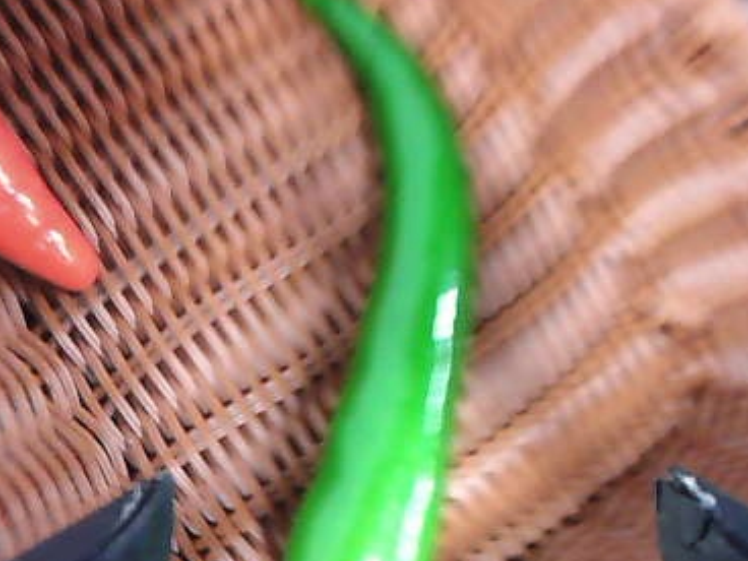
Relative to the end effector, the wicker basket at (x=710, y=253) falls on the right.
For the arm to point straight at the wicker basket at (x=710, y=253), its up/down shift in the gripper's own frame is 9 millimeters up.
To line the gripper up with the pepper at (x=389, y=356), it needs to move 7 millimeters to the left.
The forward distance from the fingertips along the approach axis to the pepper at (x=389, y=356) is 71 millimeters.
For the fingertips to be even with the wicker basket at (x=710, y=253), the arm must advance 95 millimeters.
